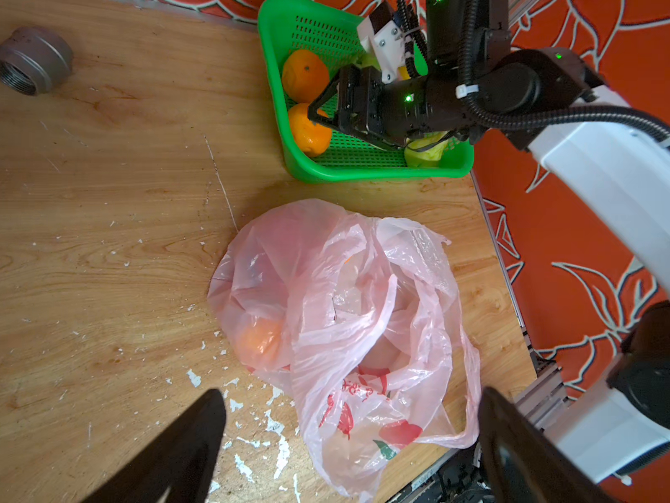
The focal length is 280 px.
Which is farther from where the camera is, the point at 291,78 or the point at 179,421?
the point at 291,78

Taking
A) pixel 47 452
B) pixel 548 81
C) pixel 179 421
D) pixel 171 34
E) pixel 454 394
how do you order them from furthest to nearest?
pixel 454 394, pixel 171 34, pixel 47 452, pixel 548 81, pixel 179 421

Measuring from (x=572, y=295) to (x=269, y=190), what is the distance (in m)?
0.660

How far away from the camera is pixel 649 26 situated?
425 mm

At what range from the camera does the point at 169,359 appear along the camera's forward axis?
1.080 feet

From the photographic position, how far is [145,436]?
0.307 m

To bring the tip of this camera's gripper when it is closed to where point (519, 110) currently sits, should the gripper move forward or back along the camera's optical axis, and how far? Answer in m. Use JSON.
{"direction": "forward", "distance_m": 0.122}

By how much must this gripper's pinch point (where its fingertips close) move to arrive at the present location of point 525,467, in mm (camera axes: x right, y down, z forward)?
(43, 2, -27)

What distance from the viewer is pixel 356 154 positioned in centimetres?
50.4

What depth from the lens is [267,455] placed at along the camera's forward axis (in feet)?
1.146

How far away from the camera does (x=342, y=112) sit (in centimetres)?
31.6

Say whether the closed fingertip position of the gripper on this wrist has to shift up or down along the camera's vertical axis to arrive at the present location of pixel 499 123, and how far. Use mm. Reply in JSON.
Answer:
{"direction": "up", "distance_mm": 148}

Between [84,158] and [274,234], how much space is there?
0.783 feet

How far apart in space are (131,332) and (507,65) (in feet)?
1.421

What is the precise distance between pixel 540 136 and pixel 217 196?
1.210 ft

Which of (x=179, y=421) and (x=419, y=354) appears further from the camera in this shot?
(x=419, y=354)

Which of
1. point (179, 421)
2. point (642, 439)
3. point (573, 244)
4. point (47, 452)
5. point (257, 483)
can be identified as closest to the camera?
point (179, 421)

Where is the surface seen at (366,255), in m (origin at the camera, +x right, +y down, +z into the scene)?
(0.026, 0.002, 0.227)

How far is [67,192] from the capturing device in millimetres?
322

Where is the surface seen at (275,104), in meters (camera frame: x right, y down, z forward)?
(-0.073, -0.171, 0.347)

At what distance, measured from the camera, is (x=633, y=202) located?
7.71 inches

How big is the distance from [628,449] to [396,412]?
0.226m

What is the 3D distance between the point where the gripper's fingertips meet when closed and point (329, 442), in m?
0.265

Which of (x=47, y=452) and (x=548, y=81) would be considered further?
(x=47, y=452)

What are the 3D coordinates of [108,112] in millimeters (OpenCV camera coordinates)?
(-277, -160, 356)

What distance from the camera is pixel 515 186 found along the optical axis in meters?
0.656

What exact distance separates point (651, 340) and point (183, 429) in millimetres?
338
